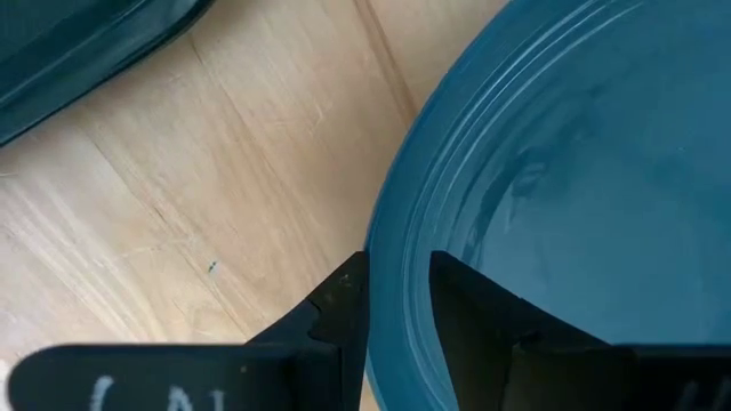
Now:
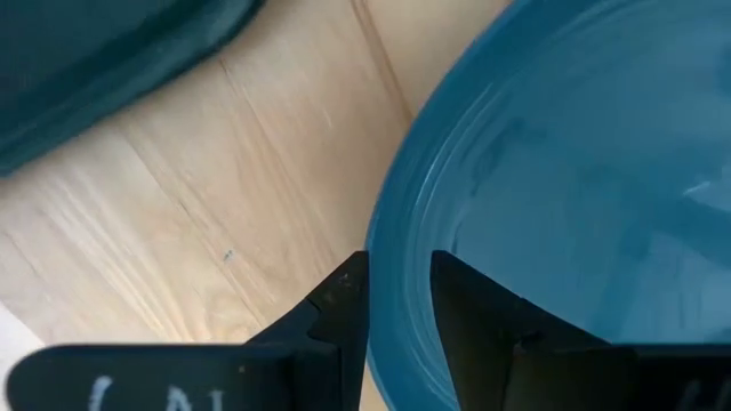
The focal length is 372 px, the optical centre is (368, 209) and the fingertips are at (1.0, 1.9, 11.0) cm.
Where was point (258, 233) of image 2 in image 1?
[245, 243]
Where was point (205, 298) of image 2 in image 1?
[187, 314]
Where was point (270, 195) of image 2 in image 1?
[256, 200]
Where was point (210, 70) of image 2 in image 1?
[180, 54]
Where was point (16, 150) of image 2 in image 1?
out of view
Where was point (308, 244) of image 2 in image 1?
[302, 254]
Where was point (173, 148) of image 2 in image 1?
[143, 149]
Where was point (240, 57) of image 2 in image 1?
[214, 39]
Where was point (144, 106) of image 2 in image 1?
[109, 102]
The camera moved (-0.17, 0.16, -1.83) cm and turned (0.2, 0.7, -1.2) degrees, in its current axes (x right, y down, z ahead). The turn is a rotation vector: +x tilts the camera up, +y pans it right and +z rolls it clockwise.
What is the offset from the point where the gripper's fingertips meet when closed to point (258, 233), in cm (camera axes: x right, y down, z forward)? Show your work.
In image 1: (245, 243)
Lens distortion: small
Without the rotation = (245, 243) rotated by (-0.2, -0.7, 1.2) degrees = (239, 242)
Disparity in x = 239 - 258 = -19 px
Pixels from centre = 239 - 368 = -129 px
Depth = (focal length * move right - pixels from centre * move ahead) / disparity = (372 * (-0.17) - (-129) * (-1.83)) / (-19) = (-63.24 - 236.07) / (-19) = -299.31 / (-19) = 15.8 cm
Right of the camera = (x - centre x) * depth / focal length = (258 - 368) * 15.8 / 372 = -4.7 cm
Down from the camera = (y - centre y) * depth / focal length = (233 - 209) * 15.8 / 372 = 1.0 cm
From the fingertips = (right, down, depth) - fingertips = (-4.7, 1.0, 15.8) - (1.0, 1.9, 11.0) = (-5.7, -0.9, 4.8) cm
Between the fingers? no
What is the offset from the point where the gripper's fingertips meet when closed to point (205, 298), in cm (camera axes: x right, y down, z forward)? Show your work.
In image 1: (187, 314)
Lens distortion: small
Without the rotation = (187, 314) rotated by (-0.2, -0.7, 1.2) degrees = (179, 312)
Disparity in x = 179 - 205 = -26 px
Pixels from centre = 179 - 368 = -189 px
Depth = (focal length * move right - pixels from centre * move ahead) / disparity = (372 * (-0.17) - (-189) * (-1.83)) / (-26) = (-63.24 - 345.87) / (-26) = -409.11 / (-26) = 15.7 cm
Right of the camera = (x - centre x) * depth / focal length = (205 - 368) * 15.7 / 372 = -6.9 cm
Down from the camera = (y - centre y) * depth / focal length = (298 - 209) * 15.7 / 372 = 3.8 cm
From the fingertips = (right, down, depth) - fingertips = (-6.9, 3.8, 15.7) - (1.0, 1.9, 11.0) = (-7.9, 1.9, 4.7) cm
Between the fingers? no
